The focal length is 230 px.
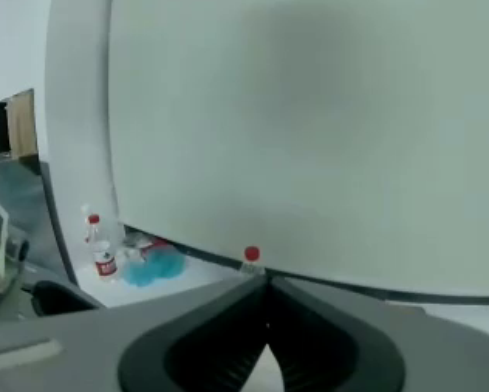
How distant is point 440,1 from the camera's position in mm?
253

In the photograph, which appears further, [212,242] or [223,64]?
[212,242]

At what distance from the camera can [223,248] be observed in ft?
2.16

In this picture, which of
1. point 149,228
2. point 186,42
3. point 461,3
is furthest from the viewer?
point 149,228

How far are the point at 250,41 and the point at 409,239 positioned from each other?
1.840 feet

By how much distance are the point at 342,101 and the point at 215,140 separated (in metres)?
0.31

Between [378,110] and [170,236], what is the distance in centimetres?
66.9

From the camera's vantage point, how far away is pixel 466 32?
0.832 ft

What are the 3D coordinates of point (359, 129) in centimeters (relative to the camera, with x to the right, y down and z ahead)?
(22.8, -12.9, 41.3)

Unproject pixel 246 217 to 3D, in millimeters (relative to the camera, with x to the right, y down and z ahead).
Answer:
(6, 55, 593)

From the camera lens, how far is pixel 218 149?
56.4cm

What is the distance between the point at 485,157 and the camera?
12.46 inches

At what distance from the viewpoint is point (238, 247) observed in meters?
0.63

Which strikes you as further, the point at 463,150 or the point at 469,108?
the point at 463,150

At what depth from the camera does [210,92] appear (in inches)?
20.67

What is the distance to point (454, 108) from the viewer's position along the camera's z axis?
0.32 meters

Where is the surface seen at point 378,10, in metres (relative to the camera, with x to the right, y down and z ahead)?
(0.251, -0.348, 0.314)

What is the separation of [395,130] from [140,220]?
79.3 centimetres

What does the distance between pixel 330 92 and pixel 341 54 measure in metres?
0.08

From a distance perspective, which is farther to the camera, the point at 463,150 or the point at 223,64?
the point at 223,64

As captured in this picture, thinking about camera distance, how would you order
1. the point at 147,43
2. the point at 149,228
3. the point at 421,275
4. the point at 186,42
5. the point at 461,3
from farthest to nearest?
the point at 149,228 → the point at 147,43 → the point at 186,42 → the point at 421,275 → the point at 461,3

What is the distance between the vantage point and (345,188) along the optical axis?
1.523ft

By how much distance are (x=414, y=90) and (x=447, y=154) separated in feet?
0.47
